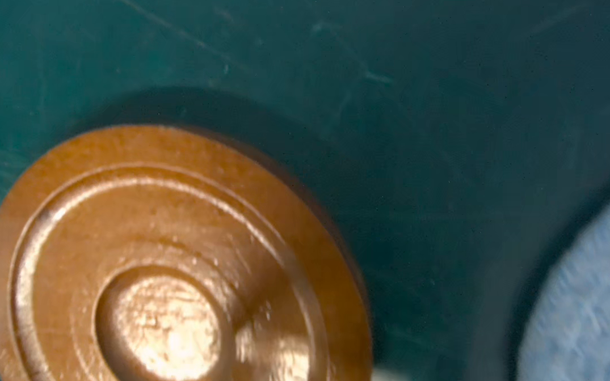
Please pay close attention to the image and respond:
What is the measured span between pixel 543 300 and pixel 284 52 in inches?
3.10

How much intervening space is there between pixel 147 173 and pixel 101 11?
0.04 meters

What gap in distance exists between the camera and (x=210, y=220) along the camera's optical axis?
0.09 m

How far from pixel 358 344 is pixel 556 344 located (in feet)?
0.14

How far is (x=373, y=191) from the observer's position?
9.2cm

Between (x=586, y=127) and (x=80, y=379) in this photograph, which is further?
(x=80, y=379)

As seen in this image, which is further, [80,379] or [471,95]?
[80,379]

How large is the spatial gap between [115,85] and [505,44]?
91 millimetres

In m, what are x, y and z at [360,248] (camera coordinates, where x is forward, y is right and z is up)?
(0.095, 0.014, -0.013)

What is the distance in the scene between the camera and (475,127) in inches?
3.40

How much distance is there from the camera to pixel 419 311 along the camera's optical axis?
0.10 m

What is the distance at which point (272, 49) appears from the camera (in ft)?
0.29

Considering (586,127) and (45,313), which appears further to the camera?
(45,313)

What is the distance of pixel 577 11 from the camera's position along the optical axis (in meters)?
0.08

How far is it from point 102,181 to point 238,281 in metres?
0.04

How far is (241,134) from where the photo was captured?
0.10 metres

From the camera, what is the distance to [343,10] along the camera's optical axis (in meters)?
0.09

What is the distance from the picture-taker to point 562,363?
87mm

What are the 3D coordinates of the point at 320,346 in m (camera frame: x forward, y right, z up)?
(0.093, 0.004, -0.036)

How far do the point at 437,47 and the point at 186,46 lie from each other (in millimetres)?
57

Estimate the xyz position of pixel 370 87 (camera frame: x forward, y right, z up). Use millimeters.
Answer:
(88, 15, 22)
